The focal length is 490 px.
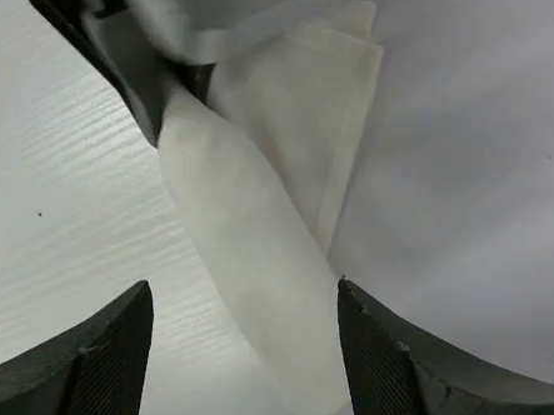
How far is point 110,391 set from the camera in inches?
3.92

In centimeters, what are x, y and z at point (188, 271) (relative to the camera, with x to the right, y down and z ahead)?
(-4.2, 3.1, 22.9)

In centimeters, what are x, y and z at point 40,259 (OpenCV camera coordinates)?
(-11.8, 2.6, 23.5)

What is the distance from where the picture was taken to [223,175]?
7.76 inches

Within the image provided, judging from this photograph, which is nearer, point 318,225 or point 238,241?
point 238,241

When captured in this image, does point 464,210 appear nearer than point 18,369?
No

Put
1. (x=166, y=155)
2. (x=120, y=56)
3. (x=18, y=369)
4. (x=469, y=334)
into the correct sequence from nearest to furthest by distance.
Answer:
(x=18, y=369) → (x=120, y=56) → (x=166, y=155) → (x=469, y=334)

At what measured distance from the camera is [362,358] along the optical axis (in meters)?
0.116

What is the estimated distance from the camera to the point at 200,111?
199 mm

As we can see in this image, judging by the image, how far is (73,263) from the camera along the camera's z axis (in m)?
0.234

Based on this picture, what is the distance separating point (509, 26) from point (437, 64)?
0.110ft

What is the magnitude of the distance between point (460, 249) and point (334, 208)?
0.191ft

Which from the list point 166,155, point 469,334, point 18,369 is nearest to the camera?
point 18,369

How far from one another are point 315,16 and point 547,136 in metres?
0.113

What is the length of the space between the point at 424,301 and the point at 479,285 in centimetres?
2.5

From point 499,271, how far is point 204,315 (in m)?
0.134

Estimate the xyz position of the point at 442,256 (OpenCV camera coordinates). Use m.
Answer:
(0.073, 0.022, 0.220)

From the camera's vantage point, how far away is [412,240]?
22.1 centimetres

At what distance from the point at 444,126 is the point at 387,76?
0.034 m

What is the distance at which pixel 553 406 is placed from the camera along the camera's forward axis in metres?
0.048

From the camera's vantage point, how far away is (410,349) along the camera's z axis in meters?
0.091

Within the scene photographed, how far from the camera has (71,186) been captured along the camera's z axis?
0.768ft

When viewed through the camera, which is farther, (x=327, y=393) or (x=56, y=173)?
(x=56, y=173)
